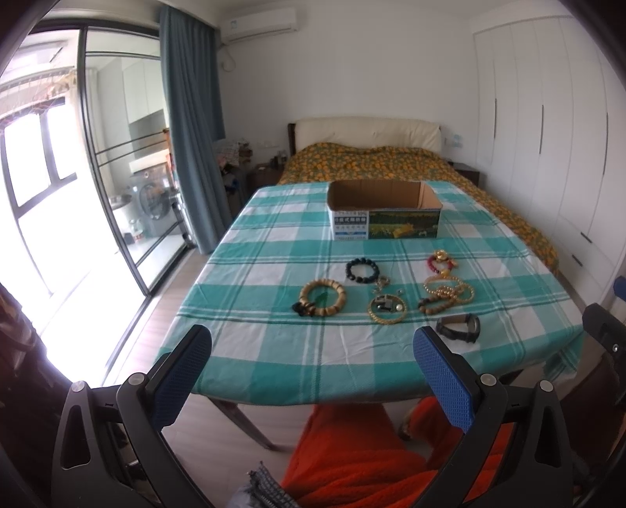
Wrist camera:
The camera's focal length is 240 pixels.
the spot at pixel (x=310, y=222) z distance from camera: 0.69 m
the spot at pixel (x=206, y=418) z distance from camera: 0.87 m
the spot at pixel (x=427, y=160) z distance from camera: 2.18 m
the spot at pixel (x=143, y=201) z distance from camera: 2.16 m
